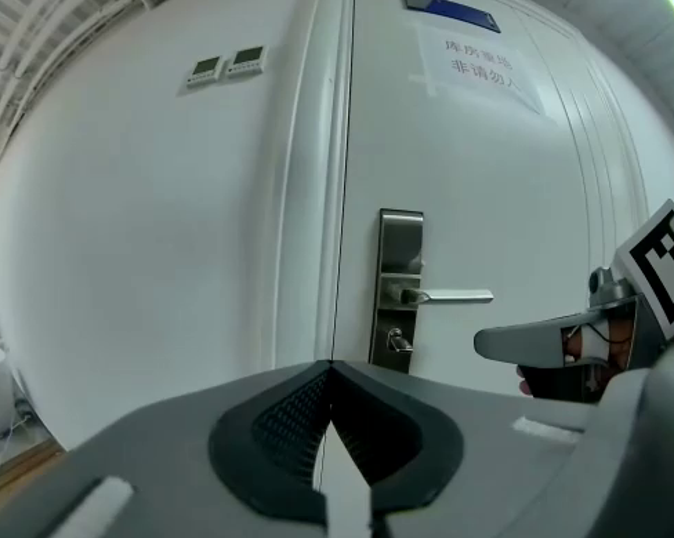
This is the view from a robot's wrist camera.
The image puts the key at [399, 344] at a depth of 30.8 cm.
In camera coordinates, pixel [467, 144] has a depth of 30.4 cm.
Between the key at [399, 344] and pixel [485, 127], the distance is 42.4 cm.
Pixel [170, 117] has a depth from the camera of 31.6 cm.
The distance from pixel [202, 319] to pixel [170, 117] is 43.8 cm.
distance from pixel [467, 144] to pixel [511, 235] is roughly 17.9 cm
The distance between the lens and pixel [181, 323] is 32.3 cm.
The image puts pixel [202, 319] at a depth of 32.1 cm.
